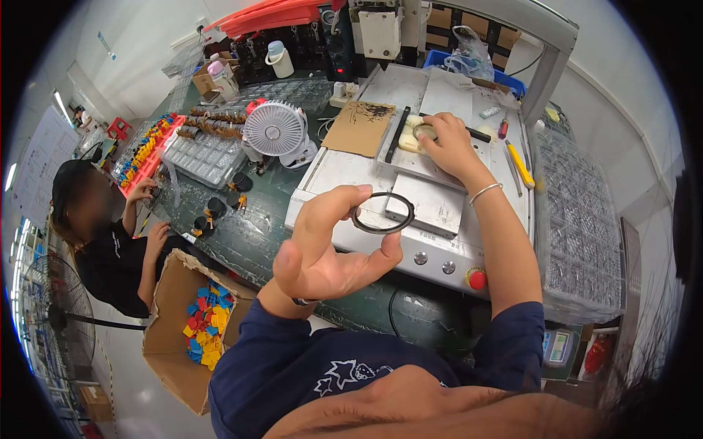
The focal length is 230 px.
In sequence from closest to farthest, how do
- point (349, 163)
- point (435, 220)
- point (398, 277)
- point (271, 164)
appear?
point (435, 220) → point (349, 163) → point (398, 277) → point (271, 164)

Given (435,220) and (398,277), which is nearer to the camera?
(435,220)

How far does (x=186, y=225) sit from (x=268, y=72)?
29.66 inches

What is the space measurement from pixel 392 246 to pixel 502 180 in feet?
1.15

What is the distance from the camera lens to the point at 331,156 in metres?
0.42

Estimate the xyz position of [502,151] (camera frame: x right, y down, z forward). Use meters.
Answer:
(0.343, -0.169, 0.387)

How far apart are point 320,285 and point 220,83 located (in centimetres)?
98.9

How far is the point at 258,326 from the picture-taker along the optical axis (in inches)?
11.10

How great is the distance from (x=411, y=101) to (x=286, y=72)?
0.67 metres

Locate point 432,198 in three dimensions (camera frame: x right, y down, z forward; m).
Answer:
(0.140, -0.048, 0.341)

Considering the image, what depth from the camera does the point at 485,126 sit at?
417mm

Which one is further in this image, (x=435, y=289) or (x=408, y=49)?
(x=408, y=49)

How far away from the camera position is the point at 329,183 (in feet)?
1.31

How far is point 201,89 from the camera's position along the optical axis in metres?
0.83

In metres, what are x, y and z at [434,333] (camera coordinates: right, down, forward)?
(0.189, 0.224, 0.414)

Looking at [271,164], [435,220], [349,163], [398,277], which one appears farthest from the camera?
[271,164]

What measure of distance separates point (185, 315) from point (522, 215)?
3.183ft

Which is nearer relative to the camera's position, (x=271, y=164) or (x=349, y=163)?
(x=349, y=163)

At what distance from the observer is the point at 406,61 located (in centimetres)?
65.3

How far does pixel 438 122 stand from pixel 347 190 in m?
0.28

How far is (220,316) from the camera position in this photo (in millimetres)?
591

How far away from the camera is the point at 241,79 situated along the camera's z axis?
2.803 feet

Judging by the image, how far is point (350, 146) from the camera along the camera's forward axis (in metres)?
0.42
